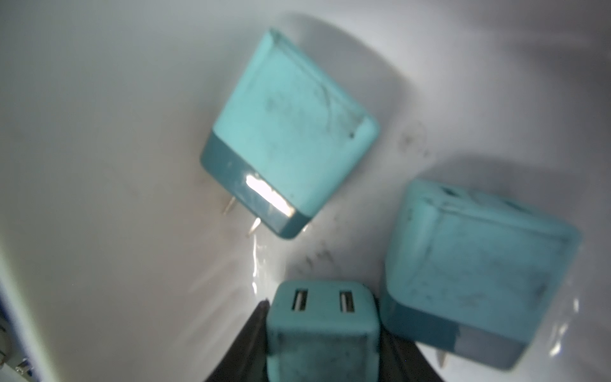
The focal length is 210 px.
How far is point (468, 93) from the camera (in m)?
0.066
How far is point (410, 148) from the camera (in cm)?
7.5
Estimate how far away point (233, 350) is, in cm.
7.2
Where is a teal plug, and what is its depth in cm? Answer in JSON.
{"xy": [338, 357], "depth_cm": 6.8}
